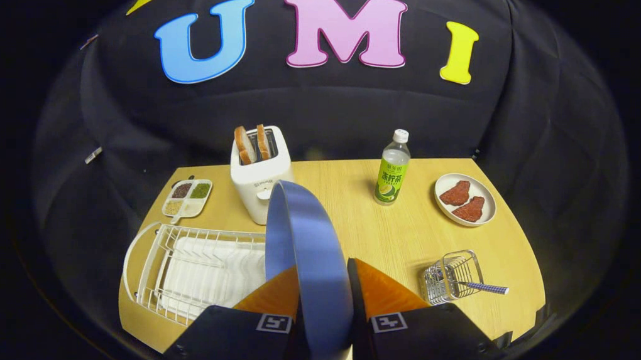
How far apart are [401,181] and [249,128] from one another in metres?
0.489

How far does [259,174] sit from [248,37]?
0.427 meters

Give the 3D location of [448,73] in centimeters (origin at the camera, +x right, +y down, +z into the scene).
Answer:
(42.4, -42.2, 50.6)

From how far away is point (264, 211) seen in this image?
420 millimetres

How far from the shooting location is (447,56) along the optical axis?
45.8 cm

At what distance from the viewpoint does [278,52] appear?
44.0cm

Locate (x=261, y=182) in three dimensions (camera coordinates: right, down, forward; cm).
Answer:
(-10.9, 0.4, 37.2)

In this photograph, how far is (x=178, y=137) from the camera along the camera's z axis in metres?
0.606

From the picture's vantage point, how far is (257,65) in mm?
462

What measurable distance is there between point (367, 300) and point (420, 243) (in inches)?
15.36

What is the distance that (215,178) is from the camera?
60.2 centimetres

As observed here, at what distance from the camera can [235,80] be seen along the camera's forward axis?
1.598ft

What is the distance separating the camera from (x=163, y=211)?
0.465 metres

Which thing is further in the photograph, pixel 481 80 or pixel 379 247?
pixel 481 80

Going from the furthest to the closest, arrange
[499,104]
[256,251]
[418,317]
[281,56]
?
[499,104] > [281,56] > [256,251] > [418,317]

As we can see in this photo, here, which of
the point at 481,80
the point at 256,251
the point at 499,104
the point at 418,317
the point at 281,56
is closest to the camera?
the point at 418,317

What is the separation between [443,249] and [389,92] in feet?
1.747

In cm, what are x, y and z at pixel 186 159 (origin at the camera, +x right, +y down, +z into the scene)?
(-52.9, -9.3, 68.8)

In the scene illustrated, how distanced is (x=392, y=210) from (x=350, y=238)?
138 millimetres

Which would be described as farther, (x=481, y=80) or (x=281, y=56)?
(x=481, y=80)

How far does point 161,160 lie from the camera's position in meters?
0.670

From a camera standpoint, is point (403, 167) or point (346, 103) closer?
point (403, 167)

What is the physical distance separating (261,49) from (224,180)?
0.452 meters
